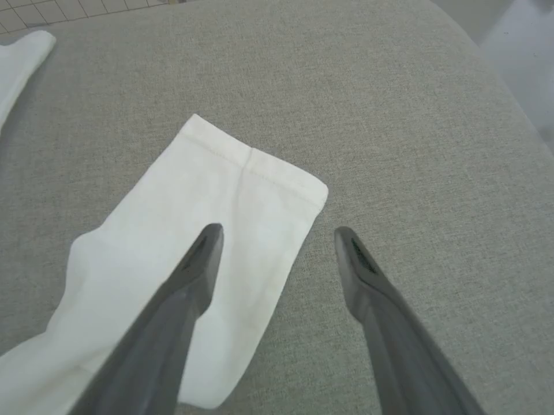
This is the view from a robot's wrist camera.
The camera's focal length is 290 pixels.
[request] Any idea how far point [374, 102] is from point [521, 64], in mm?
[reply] It comes to 848 millimetres.
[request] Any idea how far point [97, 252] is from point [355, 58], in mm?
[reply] It comes to 222 millimetres.
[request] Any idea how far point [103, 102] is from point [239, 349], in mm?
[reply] It comes to 179 millimetres.
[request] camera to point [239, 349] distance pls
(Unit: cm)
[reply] Depth: 13.5 centimetres.
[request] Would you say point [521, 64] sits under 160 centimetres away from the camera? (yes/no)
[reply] Yes.
